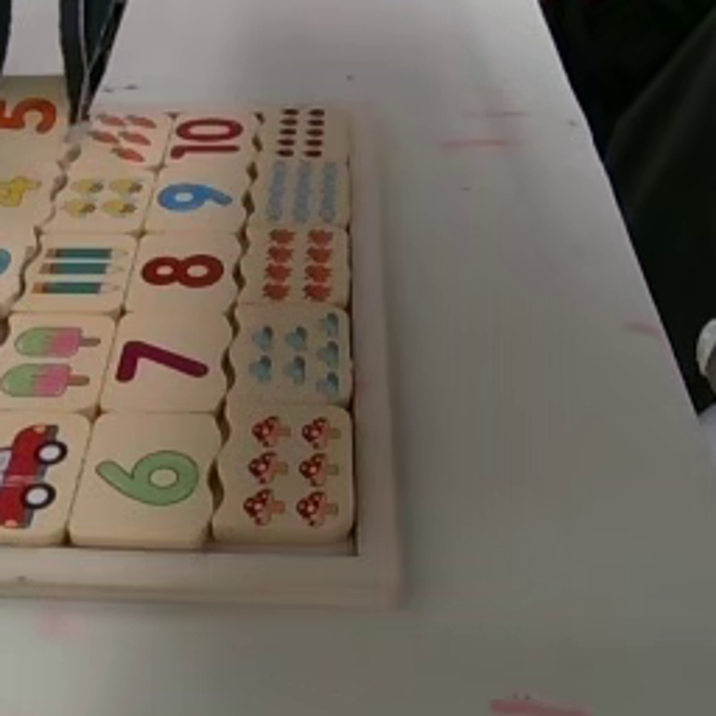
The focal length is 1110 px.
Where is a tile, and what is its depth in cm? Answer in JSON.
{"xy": [144, 482], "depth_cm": 22.7}
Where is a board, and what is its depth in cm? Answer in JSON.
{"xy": [199, 376], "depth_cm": 25.4}
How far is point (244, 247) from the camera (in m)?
0.299
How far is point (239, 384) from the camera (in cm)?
25.1
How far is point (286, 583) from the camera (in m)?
0.208
